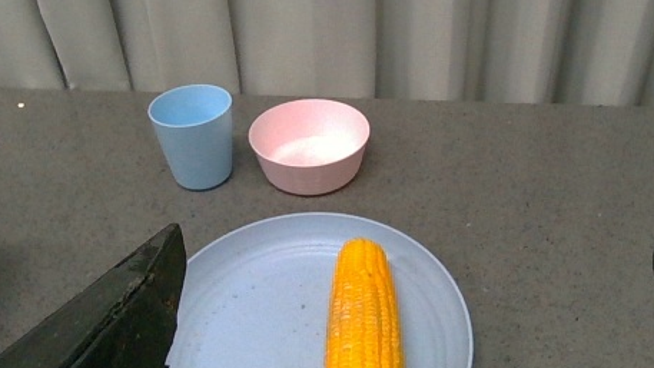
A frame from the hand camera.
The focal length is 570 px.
how far is the plate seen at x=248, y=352 off the gripper line vertically in the hand cam
(Unit: centimeters) Return JSON. Use signs: + is down.
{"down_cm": 27.3}
Relative to my gripper, is the plate on the left or the right? Return JSON.
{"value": "left"}
How far forward must the end effector still travel before its fingertips come level with the plate in centimeters? Return JSON.
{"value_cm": 18.0}
